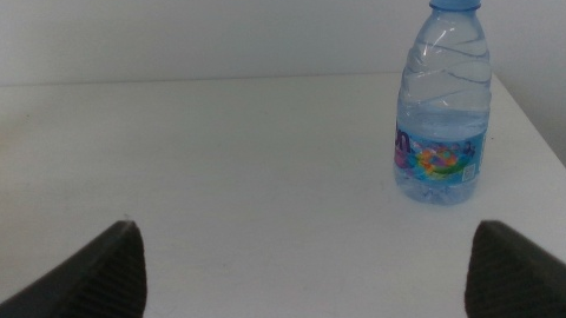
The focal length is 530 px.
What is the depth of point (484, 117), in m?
0.378
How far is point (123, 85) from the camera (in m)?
0.650
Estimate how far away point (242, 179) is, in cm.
45.7
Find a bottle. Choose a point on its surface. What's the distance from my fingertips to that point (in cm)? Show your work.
Where the fingertips would meet: at (307, 259), depth ≈ 11.9 cm
Bottle: at (445, 91), depth ≈ 36.2 cm
Forward = object depth − fingertip depth = 36.2 − 11.9 = 24.3 cm
Right of the fingertips ≈ 10.6 cm
Down from the fingertips ≈ -5.0 cm
Distance = √(forward² + right² + down²) = √(24.3² + 10.6² + (-5.0)²) = 27.0 cm
